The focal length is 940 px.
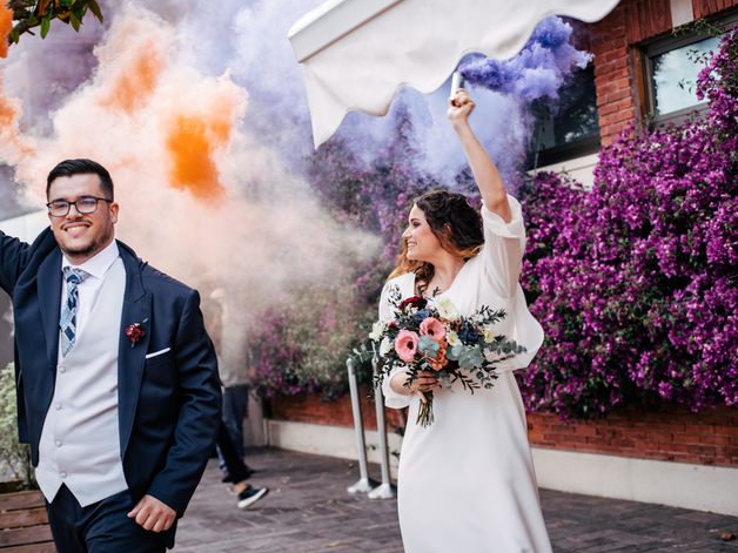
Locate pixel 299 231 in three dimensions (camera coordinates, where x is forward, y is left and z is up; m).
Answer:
(8.85, 0.66, 0.42)

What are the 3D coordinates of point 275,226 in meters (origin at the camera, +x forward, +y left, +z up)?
(8.81, 0.88, 0.48)

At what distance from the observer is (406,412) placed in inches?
349

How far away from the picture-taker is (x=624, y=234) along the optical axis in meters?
6.45

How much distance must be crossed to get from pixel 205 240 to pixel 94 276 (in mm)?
5222

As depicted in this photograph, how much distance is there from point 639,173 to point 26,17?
432 cm

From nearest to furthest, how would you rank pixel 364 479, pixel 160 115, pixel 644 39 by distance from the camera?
pixel 160 115
pixel 644 39
pixel 364 479

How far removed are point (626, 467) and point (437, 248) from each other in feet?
13.8

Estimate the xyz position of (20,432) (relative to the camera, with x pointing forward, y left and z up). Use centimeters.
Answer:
(314, 117, -52)

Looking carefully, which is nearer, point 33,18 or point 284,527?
point 33,18

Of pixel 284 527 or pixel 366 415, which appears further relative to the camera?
pixel 366 415

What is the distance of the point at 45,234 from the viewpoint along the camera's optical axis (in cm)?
326

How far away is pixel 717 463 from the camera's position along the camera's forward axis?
6579 mm

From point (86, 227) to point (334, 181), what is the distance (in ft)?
18.0

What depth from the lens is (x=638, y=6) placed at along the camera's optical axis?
23.5ft

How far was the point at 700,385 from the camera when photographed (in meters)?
5.89

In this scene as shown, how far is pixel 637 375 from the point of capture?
6322mm

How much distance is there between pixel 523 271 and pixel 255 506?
10.4 ft

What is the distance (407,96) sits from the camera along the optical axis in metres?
7.07

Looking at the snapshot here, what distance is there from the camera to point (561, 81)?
7442 millimetres

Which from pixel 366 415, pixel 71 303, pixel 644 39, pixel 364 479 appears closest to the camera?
pixel 71 303

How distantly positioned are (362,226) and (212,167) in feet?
7.18

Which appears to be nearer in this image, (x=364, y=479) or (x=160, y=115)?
(x=160, y=115)
